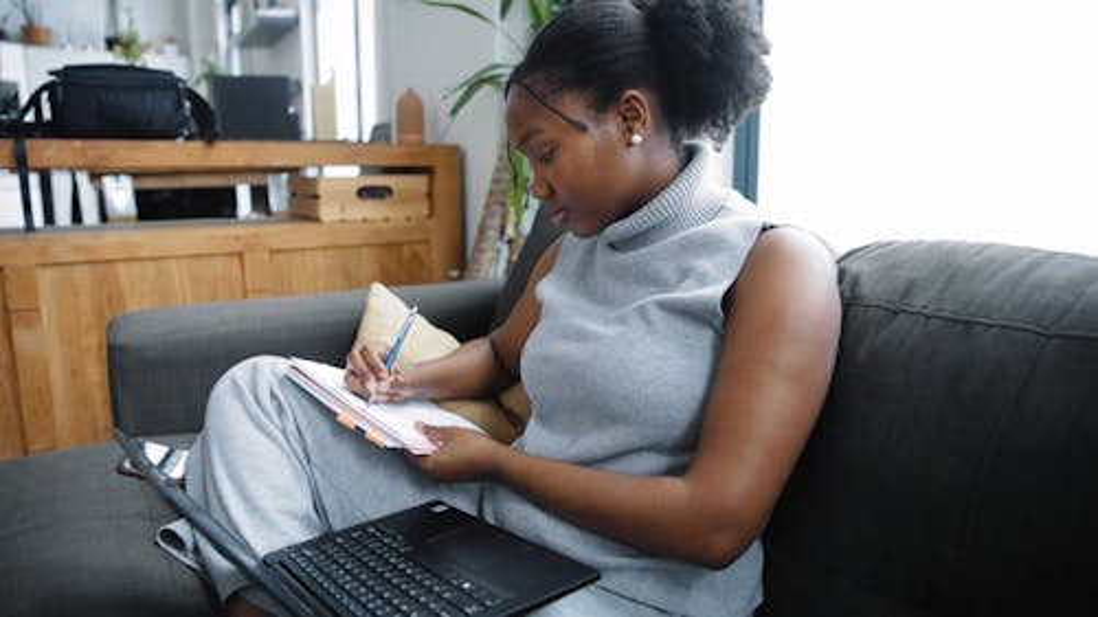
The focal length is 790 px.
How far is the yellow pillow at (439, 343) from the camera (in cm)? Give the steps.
Edge pixels: (362, 313), (527, 418)
Physical span ≈ 33.3 cm
Span in the image = √((527 - 362)² + (418 - 313)²) = 196 px
Distance from the camera = focal length × physical span / span in the image = 790 × 33.3 / 196 = 134.2 cm
